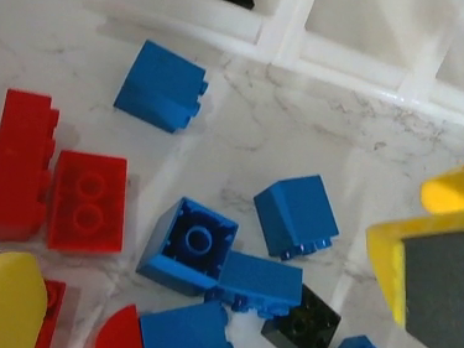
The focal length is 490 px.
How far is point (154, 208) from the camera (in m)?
0.266
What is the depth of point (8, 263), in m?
0.084
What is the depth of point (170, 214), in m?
0.236
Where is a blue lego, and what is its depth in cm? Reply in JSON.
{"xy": [163, 86], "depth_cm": 26.6}
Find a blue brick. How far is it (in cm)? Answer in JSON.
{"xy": [186, 346], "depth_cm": 21.4}
